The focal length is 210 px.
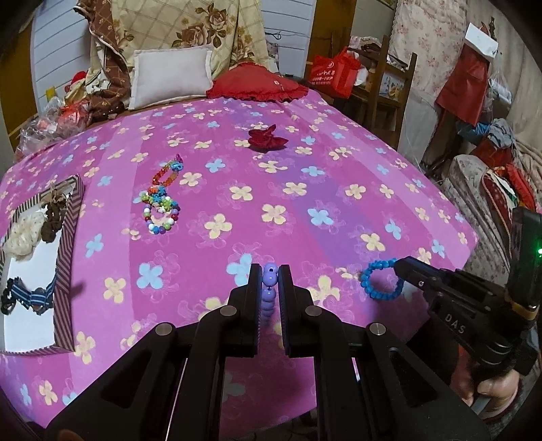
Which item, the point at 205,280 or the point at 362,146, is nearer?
the point at 205,280

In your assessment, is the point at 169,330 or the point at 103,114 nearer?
the point at 169,330

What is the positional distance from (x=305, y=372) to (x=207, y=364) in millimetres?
166

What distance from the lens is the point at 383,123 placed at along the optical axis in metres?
1.179

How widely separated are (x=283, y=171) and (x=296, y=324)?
33.5cm

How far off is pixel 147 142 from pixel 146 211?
0.850 ft

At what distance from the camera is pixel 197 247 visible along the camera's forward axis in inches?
9.97

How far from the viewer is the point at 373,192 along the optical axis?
14.68 inches

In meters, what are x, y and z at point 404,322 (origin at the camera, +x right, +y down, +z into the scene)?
(0.175, 0.129, 0.203)

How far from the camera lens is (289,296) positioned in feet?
0.293

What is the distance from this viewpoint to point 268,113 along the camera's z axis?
596 mm

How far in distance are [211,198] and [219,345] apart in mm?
273

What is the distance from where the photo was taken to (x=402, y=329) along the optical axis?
19.7cm

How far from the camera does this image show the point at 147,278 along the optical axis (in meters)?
0.214

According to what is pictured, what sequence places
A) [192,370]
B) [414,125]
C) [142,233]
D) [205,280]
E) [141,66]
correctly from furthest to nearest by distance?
[414,125] → [141,66] → [142,233] → [205,280] → [192,370]

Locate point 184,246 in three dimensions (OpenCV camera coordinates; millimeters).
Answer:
(-108, 32, 252)

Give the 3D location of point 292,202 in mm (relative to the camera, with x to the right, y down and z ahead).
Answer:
(39, -31, 328)

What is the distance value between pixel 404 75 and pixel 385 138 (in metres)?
0.500

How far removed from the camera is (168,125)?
494mm

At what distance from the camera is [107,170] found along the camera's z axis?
0.344m

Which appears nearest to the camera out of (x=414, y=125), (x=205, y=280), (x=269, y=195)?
(x=205, y=280)

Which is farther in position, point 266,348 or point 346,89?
point 346,89

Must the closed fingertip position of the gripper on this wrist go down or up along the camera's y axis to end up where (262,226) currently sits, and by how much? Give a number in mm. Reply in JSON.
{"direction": "up", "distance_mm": 28}

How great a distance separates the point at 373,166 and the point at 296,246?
324mm

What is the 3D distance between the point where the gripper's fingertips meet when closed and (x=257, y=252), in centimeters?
12.8

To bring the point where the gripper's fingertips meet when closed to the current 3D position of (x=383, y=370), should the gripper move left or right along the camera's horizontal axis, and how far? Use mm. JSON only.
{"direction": "right", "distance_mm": 36}

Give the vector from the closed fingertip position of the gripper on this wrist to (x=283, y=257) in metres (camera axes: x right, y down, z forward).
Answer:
(0.019, 0.010, 0.126)
